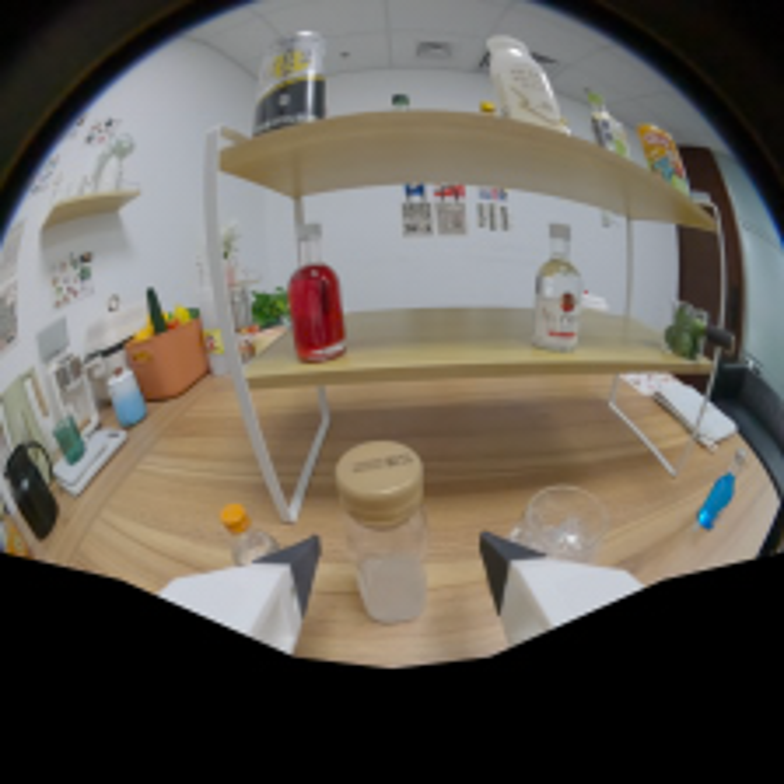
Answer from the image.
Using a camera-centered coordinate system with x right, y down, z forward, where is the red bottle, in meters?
(-0.053, -0.071, 0.194)
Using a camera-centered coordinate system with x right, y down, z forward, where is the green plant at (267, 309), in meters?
(-0.575, -0.391, 1.297)
